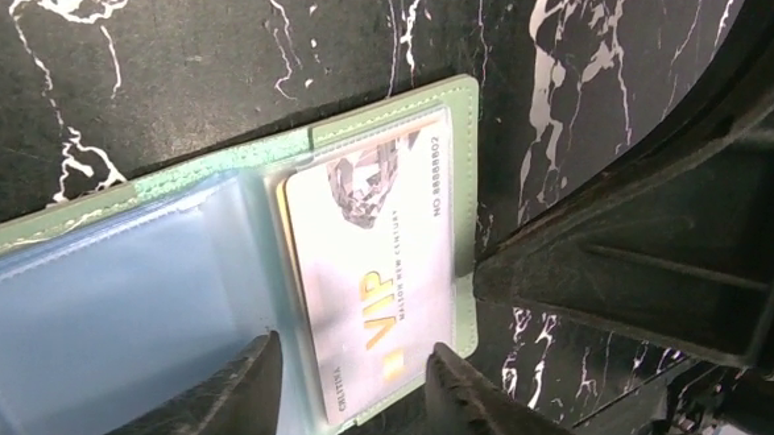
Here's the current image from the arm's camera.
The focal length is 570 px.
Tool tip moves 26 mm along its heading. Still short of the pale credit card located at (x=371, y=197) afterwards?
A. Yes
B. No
A.
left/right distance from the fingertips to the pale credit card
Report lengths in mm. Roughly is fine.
6 mm to the right.
